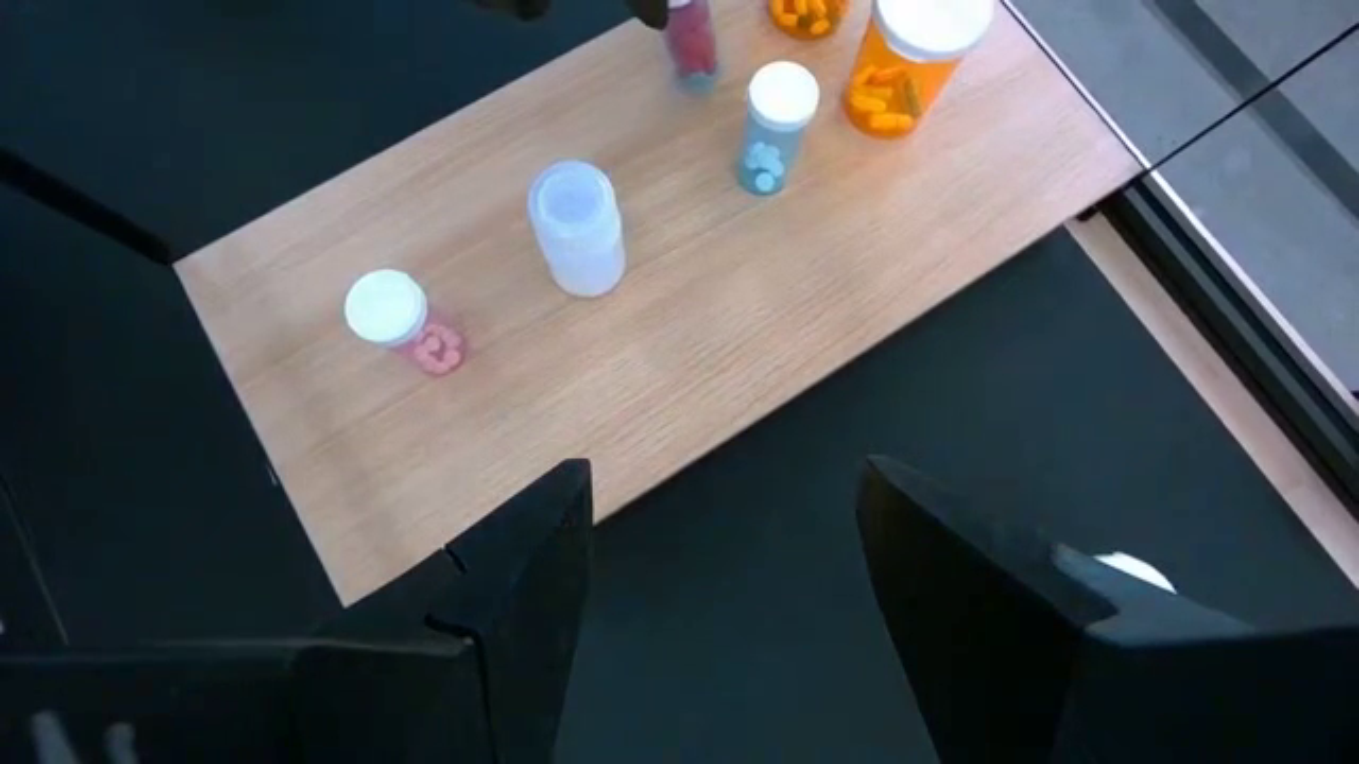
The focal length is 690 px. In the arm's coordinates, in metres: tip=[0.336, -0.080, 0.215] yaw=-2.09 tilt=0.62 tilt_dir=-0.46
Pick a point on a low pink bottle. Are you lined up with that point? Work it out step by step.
Low pink bottle: at (400, 319)
Spot straight below the gripper: (715, 544)
Gap right in the picture ~ -0.107 m
Gap up in the picture ~ 0.071 m
Picture right, in the arm's axes = (cos(yaw), sin(yaw)) = (cos(-2.09), sin(-2.09)) = (-0.496, -0.868)
Picture up, in the arm's axes = (-sin(yaw), cos(yaw)) = (0.868, -0.496)
Move = gap right * picture right + gap up * picture up = -0.107 * (-0.496, -0.868) + 0.071 * (0.868, -0.496) = (0.115, 0.058) m
New position = tip + move = (0.336, -0.080) + (0.115, 0.058) = (0.451, -0.022) m
Length of the move = sqrt(0.115**2 + 0.058**2) = 0.129 m
Lined up (within 0.02 m)? 0.129 >= 0.02, so no
